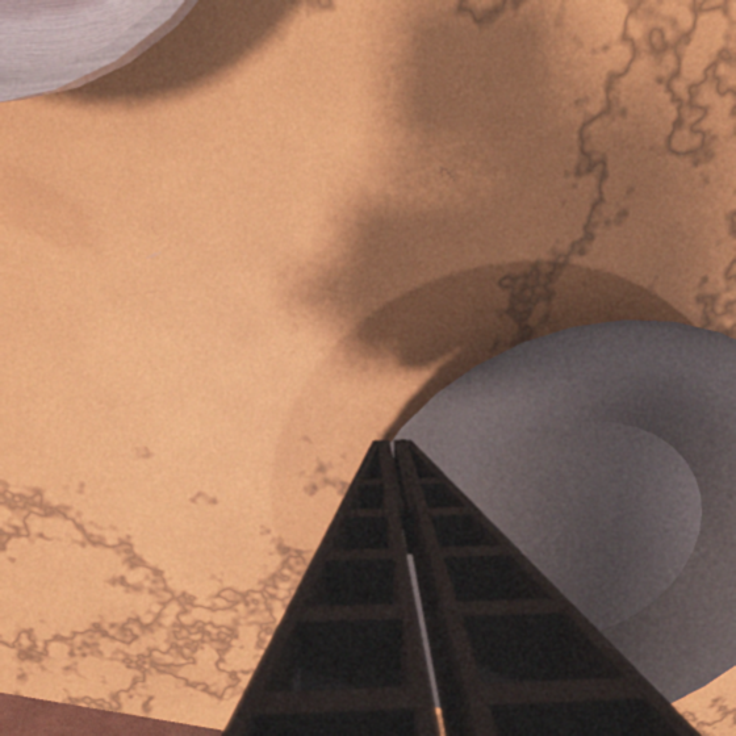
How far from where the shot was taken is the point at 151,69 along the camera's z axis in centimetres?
12.2

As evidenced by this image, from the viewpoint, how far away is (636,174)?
0.136m

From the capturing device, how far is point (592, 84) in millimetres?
128

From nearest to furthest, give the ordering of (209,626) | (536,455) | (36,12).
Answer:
(36,12)
(536,455)
(209,626)

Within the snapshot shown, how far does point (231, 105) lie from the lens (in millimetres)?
126

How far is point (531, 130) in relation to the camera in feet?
0.429

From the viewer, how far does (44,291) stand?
0.458ft

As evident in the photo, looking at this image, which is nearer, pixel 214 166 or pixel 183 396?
pixel 214 166

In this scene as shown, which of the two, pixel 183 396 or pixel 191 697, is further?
pixel 191 697

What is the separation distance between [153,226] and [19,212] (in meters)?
0.045

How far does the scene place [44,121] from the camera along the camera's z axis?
0.410 feet

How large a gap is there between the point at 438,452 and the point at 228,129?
0.136 metres

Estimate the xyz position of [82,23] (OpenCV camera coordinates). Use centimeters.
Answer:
(-8.2, -9.9, 11.0)

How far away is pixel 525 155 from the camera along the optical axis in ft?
0.436

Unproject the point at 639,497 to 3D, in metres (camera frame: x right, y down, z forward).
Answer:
(0.119, 0.057, 0.169)

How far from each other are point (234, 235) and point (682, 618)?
262 mm

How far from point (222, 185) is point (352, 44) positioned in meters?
0.061

